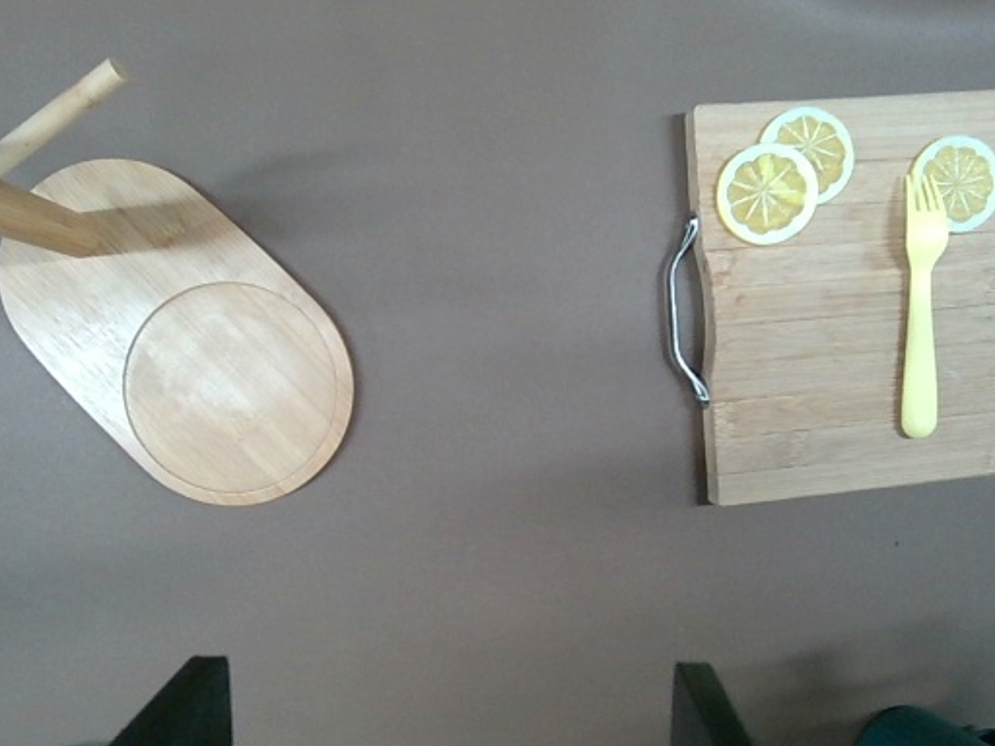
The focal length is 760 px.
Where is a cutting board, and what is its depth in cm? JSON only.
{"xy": [801, 352], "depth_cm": 45.5}
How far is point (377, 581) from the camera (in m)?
0.457
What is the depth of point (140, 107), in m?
0.420
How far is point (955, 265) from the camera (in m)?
0.461
